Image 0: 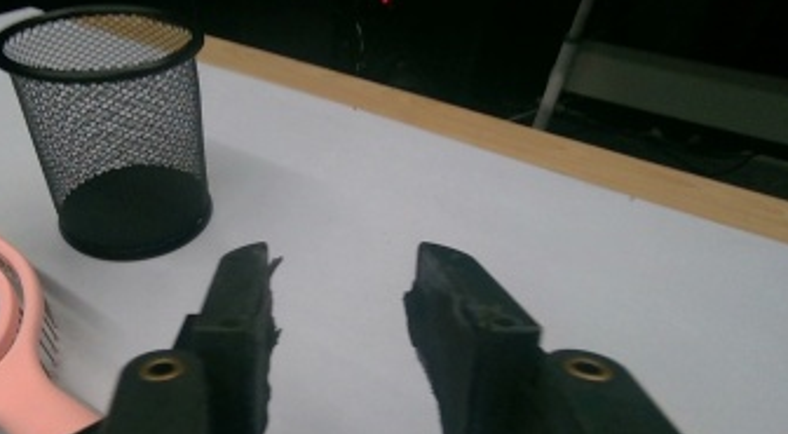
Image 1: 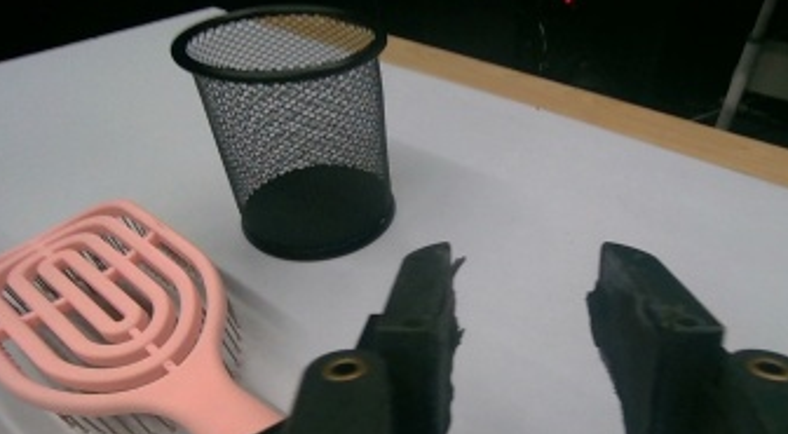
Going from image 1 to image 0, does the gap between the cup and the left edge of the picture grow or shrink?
shrink
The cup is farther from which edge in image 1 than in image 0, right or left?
left
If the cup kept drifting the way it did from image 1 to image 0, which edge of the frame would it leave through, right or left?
left
